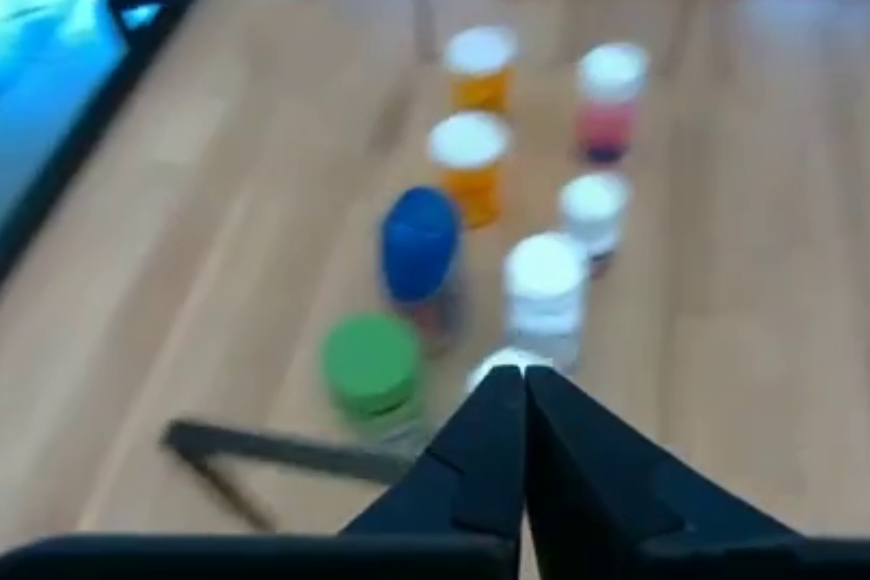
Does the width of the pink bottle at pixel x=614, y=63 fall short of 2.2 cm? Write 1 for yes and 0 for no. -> 0
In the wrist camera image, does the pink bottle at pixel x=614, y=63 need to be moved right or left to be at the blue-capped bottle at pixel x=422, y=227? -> left
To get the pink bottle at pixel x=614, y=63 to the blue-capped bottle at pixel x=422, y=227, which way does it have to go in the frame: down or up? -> down
